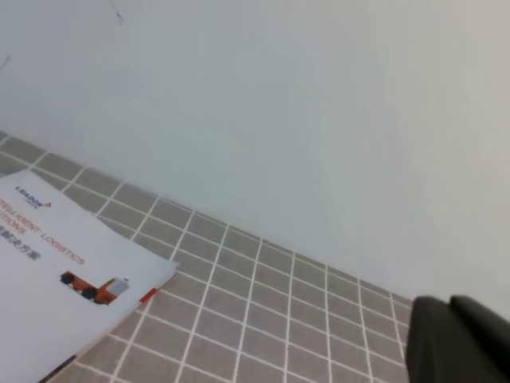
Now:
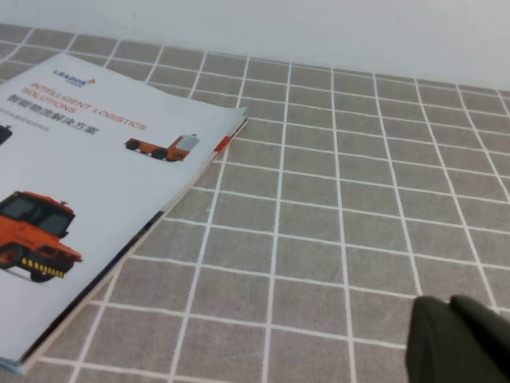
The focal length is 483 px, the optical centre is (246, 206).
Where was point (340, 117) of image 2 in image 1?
[256, 288]
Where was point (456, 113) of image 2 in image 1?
[352, 307]
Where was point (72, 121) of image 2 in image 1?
[18, 242]
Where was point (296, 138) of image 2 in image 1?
[214, 301]
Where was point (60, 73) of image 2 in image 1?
[22, 191]
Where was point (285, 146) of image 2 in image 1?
[203, 308]
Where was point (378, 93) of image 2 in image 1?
[293, 272]
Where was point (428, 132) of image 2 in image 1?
[325, 321]
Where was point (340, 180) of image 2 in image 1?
[241, 354]
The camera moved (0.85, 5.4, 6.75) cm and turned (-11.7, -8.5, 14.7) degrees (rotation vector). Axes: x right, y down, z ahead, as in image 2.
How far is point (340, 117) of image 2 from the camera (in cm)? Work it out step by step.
Match in image 1: (256, 288)
Lens distortion: small
Corrected for the turn = (256, 288) rotated by (11.7, 8.5, -14.7) degrees = (335, 176)
Shift in y = 176 - 117 = 59 px
Pixels from centre = 176 - 206 = -30 px
Depth = (focal length · move down - pixels from centre · move ahead) / shift = (483 · 5.4 - (-30) · 6.75) / 59 = (2608.2 - (-202.5)) / 59 = 2810.7 / 59 = 47.6 cm
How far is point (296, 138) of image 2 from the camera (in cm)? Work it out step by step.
Match in image 1: (214, 301)
Lens distortion: small
Corrected for the turn = (214, 301) rotated by (11.7, 8.5, -14.7) degrees = (297, 198)
Shift in y = 198 - 138 = 60 px
Pixels from centre = 198 - 206 = -8 px
Depth = (focal length · move down - pixels from centre · move ahead) / shift = (483 · 5.4 - (-8) · 6.75) / 60 = (2608.2 - (-54)) / 60 = 2662.2 / 60 = 44.4 cm
